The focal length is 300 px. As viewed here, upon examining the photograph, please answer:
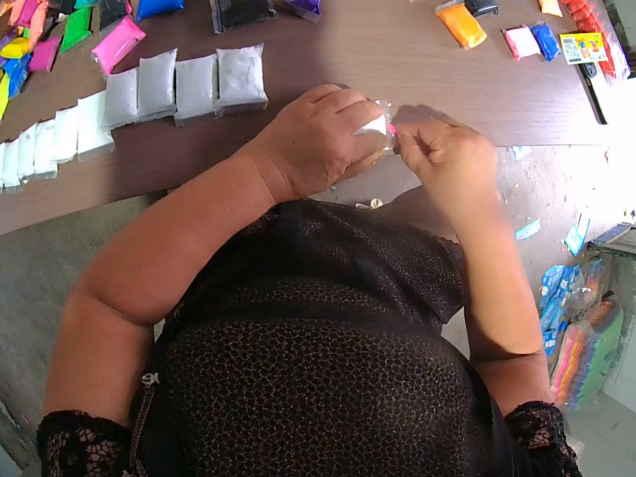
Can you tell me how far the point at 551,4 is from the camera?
26.4cm

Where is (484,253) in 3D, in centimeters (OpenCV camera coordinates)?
(15.6, 1.6, 24.7)

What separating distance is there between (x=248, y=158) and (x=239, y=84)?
8.0 cm

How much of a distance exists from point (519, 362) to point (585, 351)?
1626 millimetres

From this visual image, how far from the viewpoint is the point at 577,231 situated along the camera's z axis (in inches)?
44.28

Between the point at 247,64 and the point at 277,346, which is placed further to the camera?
the point at 247,64

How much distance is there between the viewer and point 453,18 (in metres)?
0.26

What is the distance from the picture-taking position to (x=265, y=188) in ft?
0.83

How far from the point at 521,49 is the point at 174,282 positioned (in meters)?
0.51

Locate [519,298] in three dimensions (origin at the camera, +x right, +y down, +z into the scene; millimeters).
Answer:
(208, 68, 255)

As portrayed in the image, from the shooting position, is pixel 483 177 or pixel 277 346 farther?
pixel 483 177

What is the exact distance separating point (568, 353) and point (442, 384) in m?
1.80

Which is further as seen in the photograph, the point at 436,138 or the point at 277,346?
the point at 436,138

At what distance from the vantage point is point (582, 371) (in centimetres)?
108.0

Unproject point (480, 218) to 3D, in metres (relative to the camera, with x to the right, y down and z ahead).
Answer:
(0.146, -0.017, 0.238)

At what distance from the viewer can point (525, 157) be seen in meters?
1.02

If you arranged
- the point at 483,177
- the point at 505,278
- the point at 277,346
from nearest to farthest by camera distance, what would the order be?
the point at 277,346, the point at 483,177, the point at 505,278

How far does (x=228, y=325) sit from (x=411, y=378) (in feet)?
0.44

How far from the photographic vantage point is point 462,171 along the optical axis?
0.23 m

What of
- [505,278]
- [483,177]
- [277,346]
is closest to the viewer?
[277,346]

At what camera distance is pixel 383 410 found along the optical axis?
173 millimetres

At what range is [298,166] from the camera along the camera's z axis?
248 mm

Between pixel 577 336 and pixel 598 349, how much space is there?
0.566 ft
